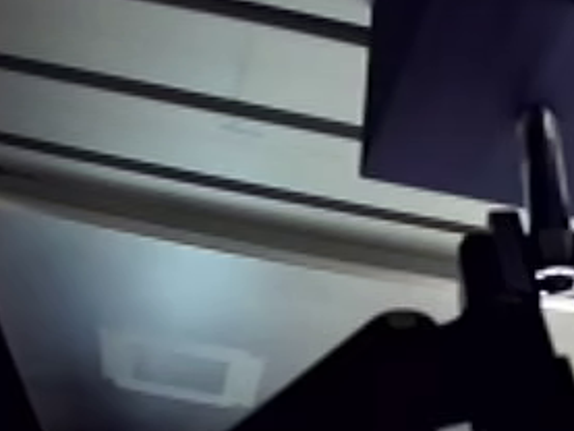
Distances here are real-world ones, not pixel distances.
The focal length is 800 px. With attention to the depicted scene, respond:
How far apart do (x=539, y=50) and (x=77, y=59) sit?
184 mm

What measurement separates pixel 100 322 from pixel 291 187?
171mm

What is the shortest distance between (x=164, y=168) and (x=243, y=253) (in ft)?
0.176

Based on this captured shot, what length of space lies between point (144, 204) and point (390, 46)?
19.4cm

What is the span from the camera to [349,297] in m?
0.389

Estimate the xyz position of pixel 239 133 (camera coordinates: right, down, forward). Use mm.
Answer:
(-19, -32, 316)

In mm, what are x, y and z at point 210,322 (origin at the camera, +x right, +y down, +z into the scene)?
(-42, 58, 430)

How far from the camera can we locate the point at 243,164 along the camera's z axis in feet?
1.092

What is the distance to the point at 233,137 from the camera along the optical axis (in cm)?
32.0

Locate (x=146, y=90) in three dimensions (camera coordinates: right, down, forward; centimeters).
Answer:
(-5.6, -4.8, 30.7)

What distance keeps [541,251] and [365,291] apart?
223 mm

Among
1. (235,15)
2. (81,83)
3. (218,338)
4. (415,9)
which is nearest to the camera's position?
(415,9)

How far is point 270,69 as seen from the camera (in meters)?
0.284

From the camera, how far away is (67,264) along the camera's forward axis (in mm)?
395

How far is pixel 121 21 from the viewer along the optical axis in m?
0.274

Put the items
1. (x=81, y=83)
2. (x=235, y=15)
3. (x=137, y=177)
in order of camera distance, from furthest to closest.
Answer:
(x=137, y=177) > (x=81, y=83) > (x=235, y=15)

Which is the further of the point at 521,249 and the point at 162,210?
the point at 162,210

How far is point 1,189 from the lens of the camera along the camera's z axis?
0.357 metres

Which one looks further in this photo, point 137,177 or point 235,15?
point 137,177

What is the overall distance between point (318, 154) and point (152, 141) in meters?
0.069

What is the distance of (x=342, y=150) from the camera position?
0.317m

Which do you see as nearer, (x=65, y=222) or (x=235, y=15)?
(x=235, y=15)

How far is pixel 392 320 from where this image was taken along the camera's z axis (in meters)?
0.132
